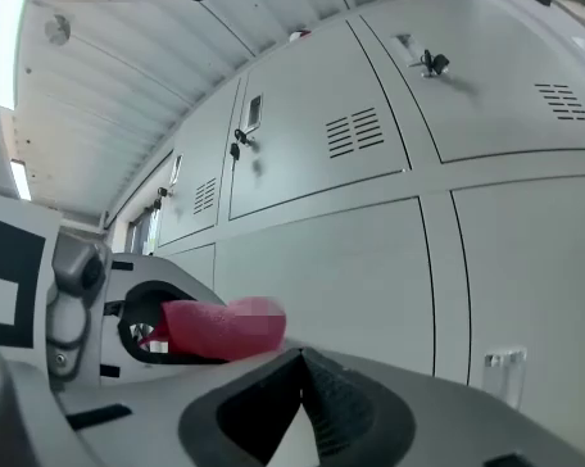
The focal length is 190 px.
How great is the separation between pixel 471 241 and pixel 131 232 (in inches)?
159.66

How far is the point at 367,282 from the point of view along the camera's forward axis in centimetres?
16.9

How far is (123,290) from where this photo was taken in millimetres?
98

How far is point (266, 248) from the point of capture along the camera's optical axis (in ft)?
0.80

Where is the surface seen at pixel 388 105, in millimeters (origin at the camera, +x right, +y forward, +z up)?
(113, 203, 158)

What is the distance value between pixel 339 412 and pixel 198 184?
1.423 feet

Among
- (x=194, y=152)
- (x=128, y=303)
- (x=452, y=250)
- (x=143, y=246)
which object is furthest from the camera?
(x=143, y=246)

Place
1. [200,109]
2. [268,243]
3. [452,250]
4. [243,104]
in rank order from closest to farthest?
[452,250]
[268,243]
[243,104]
[200,109]

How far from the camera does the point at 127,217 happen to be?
8.847ft

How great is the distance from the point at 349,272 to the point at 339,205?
0.237ft

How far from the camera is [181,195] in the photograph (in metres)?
0.42

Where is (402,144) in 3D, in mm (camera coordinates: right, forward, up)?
(115, 183, 98)

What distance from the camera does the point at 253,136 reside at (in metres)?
0.32

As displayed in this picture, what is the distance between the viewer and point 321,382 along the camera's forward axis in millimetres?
76

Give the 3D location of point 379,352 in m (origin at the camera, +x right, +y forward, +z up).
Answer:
(0.078, 0.146, -0.106)

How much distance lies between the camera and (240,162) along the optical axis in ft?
1.06

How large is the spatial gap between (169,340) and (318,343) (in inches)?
5.41

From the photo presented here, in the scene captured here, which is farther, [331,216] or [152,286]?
[331,216]

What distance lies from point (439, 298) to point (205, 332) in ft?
0.59

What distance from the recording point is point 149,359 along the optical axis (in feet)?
0.28

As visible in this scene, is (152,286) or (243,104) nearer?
(152,286)

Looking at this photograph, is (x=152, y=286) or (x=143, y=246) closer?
(x=152, y=286)

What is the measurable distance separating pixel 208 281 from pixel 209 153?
0.906 ft
